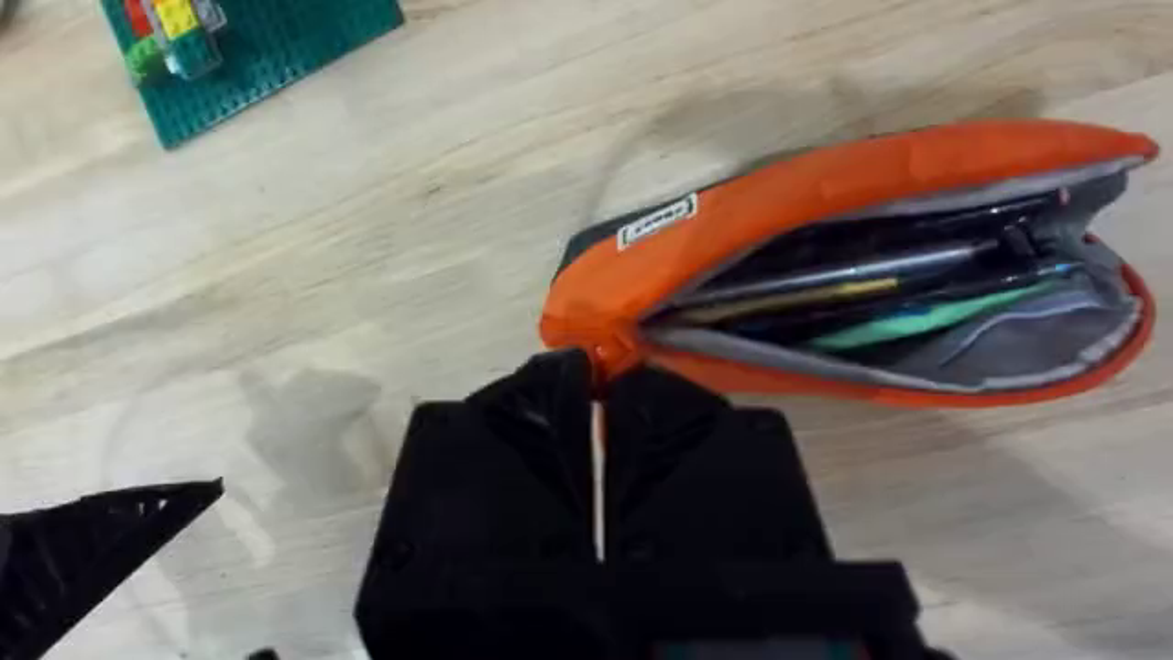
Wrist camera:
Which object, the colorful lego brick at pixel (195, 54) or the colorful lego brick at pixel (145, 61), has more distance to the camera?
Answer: The colorful lego brick at pixel (145, 61), by depth.
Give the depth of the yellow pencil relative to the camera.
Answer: About 10.7 inches from the camera.
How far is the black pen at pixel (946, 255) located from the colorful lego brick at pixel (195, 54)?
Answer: I'd say 13.0 inches.
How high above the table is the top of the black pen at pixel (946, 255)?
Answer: Its top is 2.2 inches up.
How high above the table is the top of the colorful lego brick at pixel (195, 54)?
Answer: It reaches 2.7 inches.
